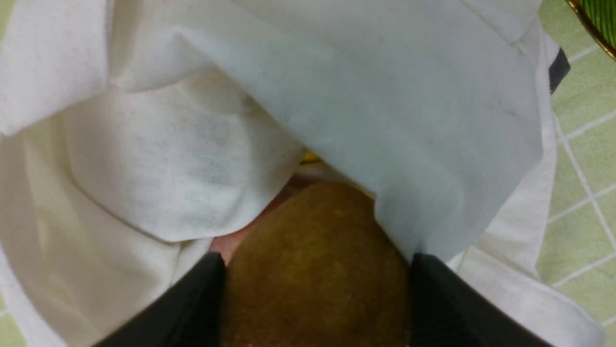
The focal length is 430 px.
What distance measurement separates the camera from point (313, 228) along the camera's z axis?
102 mm

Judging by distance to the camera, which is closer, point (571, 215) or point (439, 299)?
point (439, 299)

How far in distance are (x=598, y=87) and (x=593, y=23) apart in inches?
1.86

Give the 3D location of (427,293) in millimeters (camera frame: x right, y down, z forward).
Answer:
(27, 27, 101)

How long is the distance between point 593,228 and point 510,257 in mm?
55

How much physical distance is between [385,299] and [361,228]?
0.017 m

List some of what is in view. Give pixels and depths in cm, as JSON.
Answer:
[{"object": "brown rough-skinned fruit", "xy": [313, 270], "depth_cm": 9.6}]

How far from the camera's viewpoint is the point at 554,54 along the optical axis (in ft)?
0.752

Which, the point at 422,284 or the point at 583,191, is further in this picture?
the point at 583,191

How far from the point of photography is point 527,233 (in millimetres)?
242

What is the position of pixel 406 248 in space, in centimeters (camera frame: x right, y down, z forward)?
(2.6, 1.9, 11.6)

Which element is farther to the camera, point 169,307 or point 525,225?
point 525,225

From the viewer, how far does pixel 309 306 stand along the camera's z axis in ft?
0.308

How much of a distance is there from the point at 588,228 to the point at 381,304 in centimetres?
21.6

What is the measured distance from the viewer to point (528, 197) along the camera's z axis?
9.20 inches

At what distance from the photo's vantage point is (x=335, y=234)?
0.101 m

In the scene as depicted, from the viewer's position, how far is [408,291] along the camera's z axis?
0.367 ft

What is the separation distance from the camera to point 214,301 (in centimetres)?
10.2
